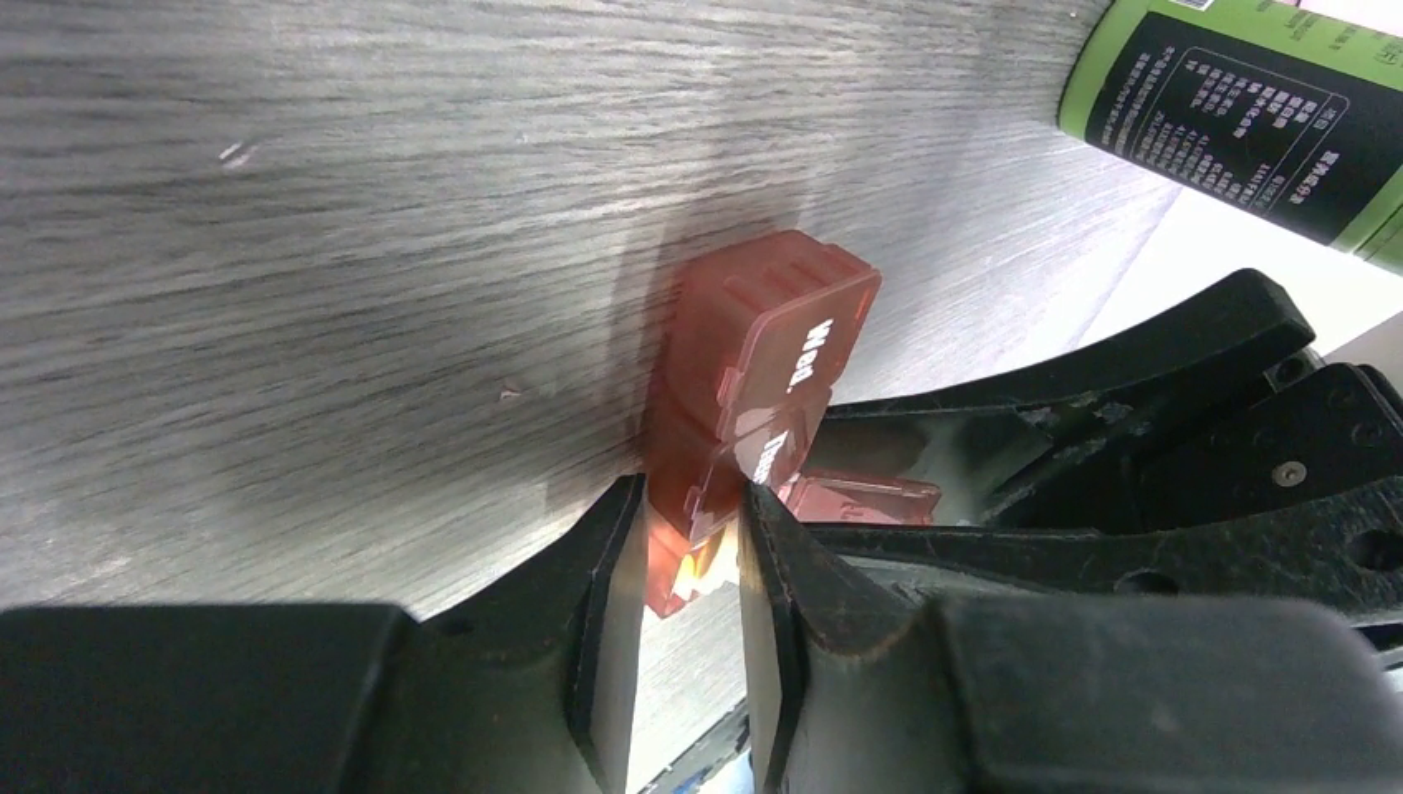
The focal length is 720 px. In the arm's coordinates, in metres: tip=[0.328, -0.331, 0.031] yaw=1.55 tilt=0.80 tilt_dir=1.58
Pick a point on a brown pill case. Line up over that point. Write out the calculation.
Brown pill case: pixel (771, 333)
Where the gripper would land: (686, 486)
Offset right in the picture ~ 0.011 m
Offset up in the picture ~ 0.042 m
Picture right, in the arm's axes = (cos(yaw), sin(yaw)) = (cos(1.55), sin(1.55)) = (0.021, 1.000)
Picture up, in the arm's axes = (-sin(yaw), cos(yaw)) = (-1.000, 0.021)
Move = offset right * picture right + offset up * picture up = 0.011 * (0.021, 1.000) + 0.042 * (-1.000, 0.021) = (-0.042, 0.012) m
Goal = tip + move = (0.328, -0.331) + (-0.042, 0.012) = (0.286, -0.319) m
Distance to move = sqrt((-0.042)**2 + 0.012**2) = 0.044 m
Lined up already (within 0.02 m)? 0.044 >= 0.02, so no
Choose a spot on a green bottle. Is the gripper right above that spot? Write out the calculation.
Green bottle: pixel (1259, 116)
Where the gripper would land: (686, 486)
Offset right in the picture ~ 0.171 m
Offset up in the picture ~ 0.035 m
Picture right, in the arm's axes = (cos(yaw), sin(yaw)) = (cos(1.55), sin(1.55)) = (0.021, 1.000)
Picture up, in the arm's axes = (-sin(yaw), cos(yaw)) = (-1.000, 0.021)
Move = offset right * picture right + offset up * picture up = 0.171 * (0.021, 1.000) + 0.035 * (-1.000, 0.021) = (-0.031, 0.172) m
Goal = tip + move = (0.328, -0.331) + (-0.031, 0.172) = (0.297, -0.159) m
Distance to move = sqrt((-0.031)**2 + 0.172**2) = 0.175 m
Lined up (within 0.02 m)? 0.175 >= 0.02, so no
